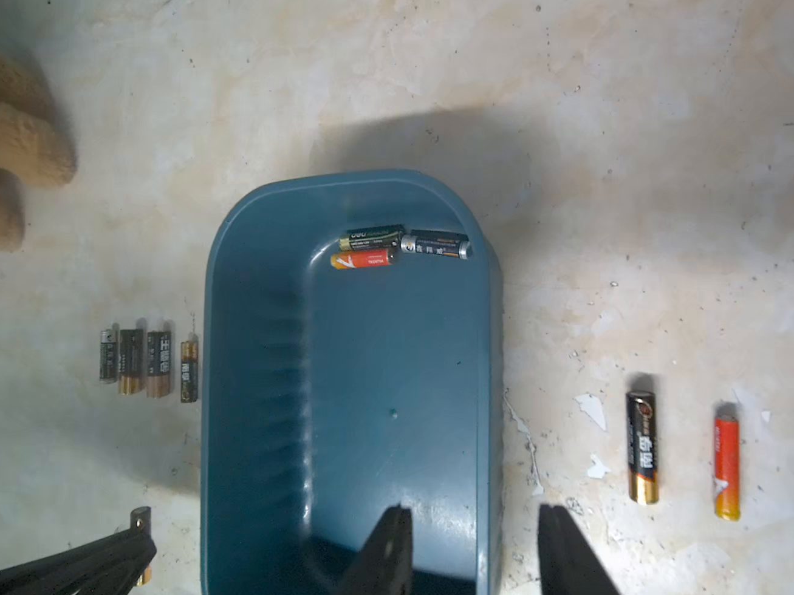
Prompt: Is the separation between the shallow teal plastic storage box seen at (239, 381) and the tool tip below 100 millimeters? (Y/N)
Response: N

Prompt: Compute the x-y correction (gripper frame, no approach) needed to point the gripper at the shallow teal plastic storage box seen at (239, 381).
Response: 130 millimeters left and 56 millimeters down

